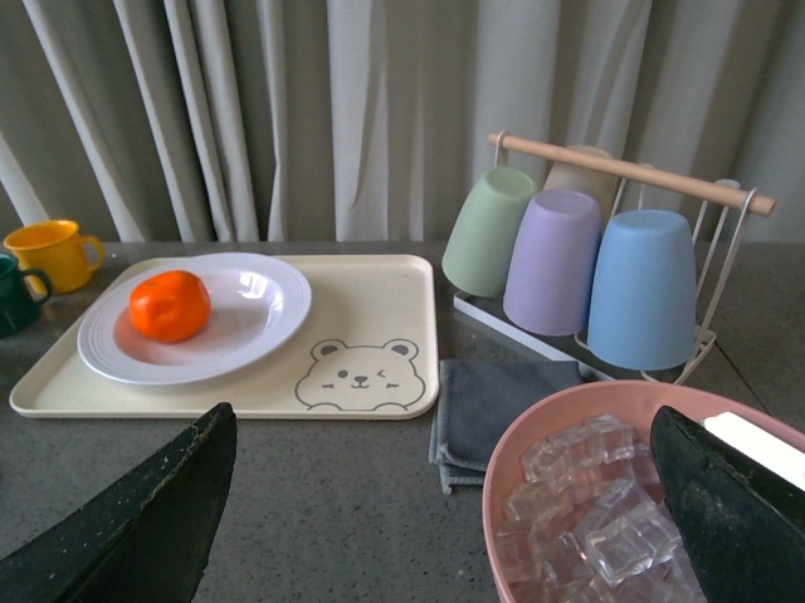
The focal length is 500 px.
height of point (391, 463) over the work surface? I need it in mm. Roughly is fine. 0mm
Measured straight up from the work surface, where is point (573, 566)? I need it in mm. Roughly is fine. 50mm
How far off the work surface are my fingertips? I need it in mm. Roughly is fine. 228mm
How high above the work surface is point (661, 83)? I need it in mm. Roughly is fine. 205mm
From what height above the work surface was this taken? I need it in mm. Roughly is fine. 301mm
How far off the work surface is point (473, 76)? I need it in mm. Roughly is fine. 211mm
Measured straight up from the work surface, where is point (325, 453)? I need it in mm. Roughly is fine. 0mm
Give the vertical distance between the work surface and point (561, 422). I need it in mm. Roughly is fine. 76mm
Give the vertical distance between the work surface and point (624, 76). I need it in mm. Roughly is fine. 215mm
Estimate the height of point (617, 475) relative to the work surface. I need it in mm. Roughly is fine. 57mm
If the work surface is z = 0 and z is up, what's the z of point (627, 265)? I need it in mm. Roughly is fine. 133mm
